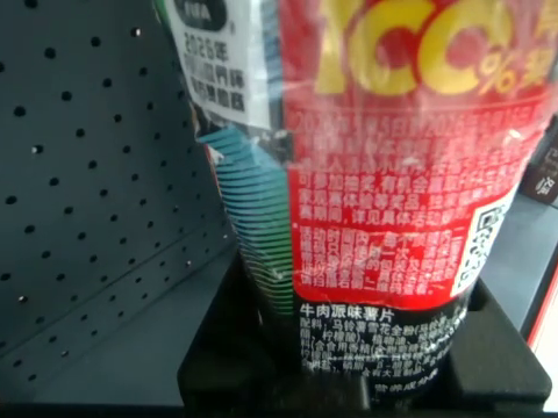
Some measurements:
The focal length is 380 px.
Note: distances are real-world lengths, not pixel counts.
Q: Give an estimate of the distance between the spot at pixel (535, 319) and the spot at pixel (76, 164).
A: 43.4 cm
Q: Give an estimate of the distance between the spot at pixel (47, 316) and the spot at pixel (19, 362).
A: 3.9 cm
Q: Give an estimate of the distance between the spot at pixel (181, 132) and the spot at pixel (56, 276).
A: 14.1 cm
Q: Can you tell how far the spot at pixel (158, 300) is from the camera?
A: 36.6 cm
Q: is the spot at pixel (535, 319) further away than 30 cm from cam
A: Yep
Q: How far is the spot at pixel (56, 276) from where the picture was taken?
A: 28.3 cm
Q: How far off is the spot at pixel (47, 316) from whoever took this picture?
A: 29.0 cm
Q: Tell me if the spot at pixel (76, 164) is nearer to the camera than 11 cm.
A: Nope
